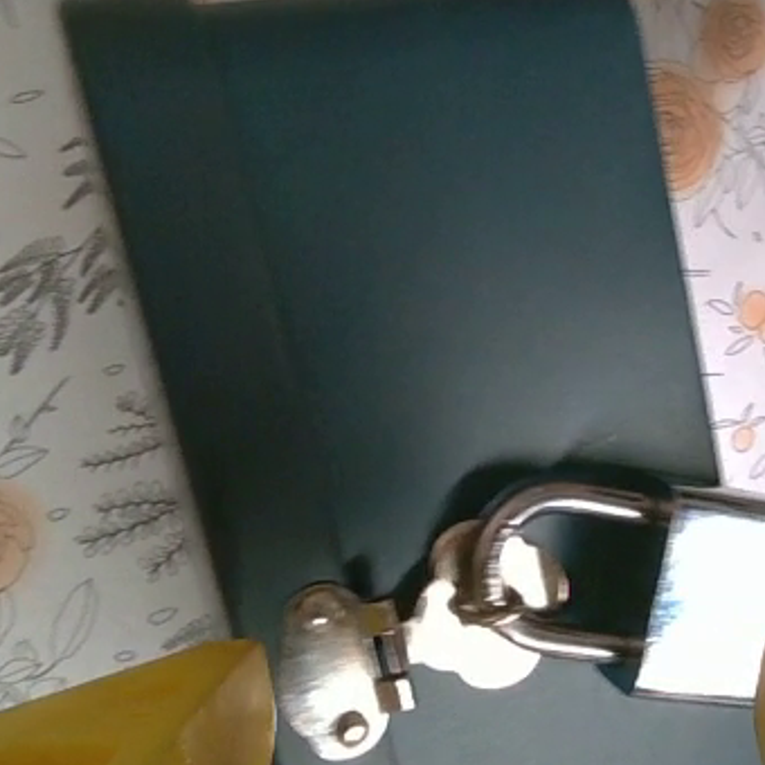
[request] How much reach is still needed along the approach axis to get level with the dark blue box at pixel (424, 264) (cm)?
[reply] 4
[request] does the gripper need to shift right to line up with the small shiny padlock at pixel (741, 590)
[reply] yes
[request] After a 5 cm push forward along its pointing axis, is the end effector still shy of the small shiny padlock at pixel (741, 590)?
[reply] no
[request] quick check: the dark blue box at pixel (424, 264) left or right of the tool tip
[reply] left
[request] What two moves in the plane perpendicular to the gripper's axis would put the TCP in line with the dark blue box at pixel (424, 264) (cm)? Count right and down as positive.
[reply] [-1, -3]
